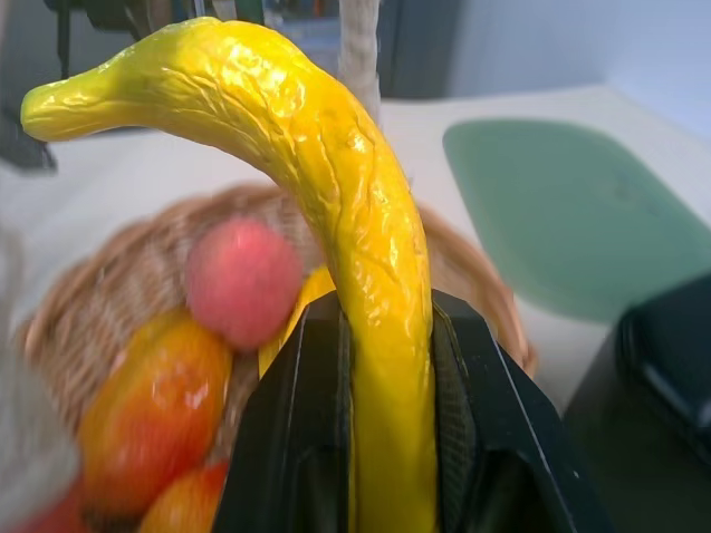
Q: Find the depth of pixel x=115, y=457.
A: 16.6 cm
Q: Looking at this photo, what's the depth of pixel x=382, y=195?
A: 8.1 cm
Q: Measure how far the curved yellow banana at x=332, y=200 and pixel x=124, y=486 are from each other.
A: 15.3 cm
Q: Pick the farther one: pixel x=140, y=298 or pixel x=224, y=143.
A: pixel x=140, y=298
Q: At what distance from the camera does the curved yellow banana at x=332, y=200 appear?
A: 8.2 cm
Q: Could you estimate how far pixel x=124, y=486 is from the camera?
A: 16.5 cm
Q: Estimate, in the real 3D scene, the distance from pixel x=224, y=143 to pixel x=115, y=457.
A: 13.9 cm
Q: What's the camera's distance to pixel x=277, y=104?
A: 8.6 cm
